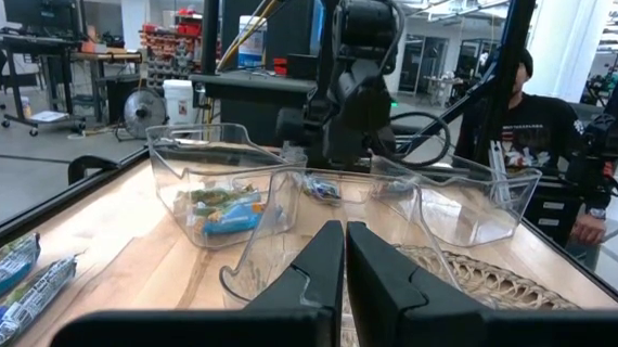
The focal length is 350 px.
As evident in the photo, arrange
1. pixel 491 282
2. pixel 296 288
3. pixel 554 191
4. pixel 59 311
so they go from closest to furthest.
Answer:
pixel 296 288 < pixel 59 311 < pixel 491 282 < pixel 554 191

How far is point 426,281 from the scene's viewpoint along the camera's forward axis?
0.067 metres

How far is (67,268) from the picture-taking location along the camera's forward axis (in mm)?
353

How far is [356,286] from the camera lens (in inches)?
3.42

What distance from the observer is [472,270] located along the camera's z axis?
47.8cm

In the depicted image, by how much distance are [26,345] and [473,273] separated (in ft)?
1.615

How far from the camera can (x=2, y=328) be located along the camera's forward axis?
278 mm

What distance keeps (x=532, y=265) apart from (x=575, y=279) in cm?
5.3

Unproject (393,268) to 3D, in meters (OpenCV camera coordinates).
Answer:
(0.018, 0.020, 0.073)

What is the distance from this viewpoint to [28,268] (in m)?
0.372

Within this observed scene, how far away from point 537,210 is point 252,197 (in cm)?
114.2

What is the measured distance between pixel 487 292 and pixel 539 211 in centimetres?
98.9

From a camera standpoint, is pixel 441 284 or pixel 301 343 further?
pixel 441 284

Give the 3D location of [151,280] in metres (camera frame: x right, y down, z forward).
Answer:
(-0.173, 0.117, 0.384)

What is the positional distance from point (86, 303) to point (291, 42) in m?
1.225

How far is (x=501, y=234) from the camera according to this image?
589 mm

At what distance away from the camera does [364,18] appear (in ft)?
1.256

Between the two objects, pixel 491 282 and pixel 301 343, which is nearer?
pixel 301 343

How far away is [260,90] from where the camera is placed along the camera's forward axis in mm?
650

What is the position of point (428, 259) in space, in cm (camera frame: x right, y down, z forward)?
(16.8, 12.1, 48.9)

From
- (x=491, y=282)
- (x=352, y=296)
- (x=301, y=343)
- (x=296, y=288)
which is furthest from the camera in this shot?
(x=491, y=282)

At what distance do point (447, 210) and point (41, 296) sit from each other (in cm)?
54.4
